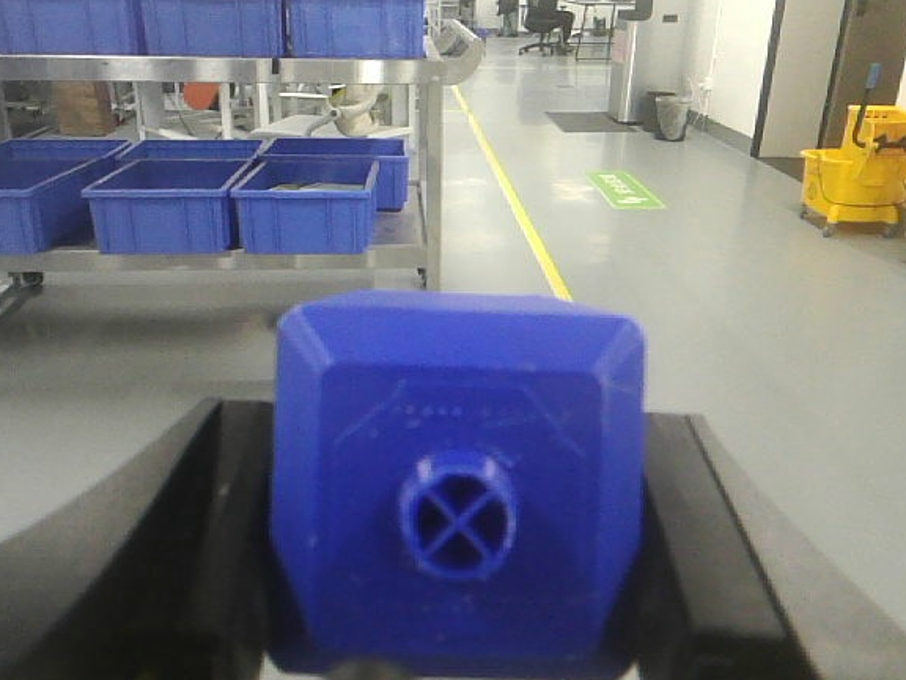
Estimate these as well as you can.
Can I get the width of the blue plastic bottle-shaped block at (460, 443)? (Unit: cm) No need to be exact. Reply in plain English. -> Edge to edge, the blue plastic bottle-shaped block at (460, 443) spans 4 cm.
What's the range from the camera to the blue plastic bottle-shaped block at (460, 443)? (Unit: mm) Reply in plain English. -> Looking through the camera, the blue plastic bottle-shaped block at (460, 443) is about 87 mm away.
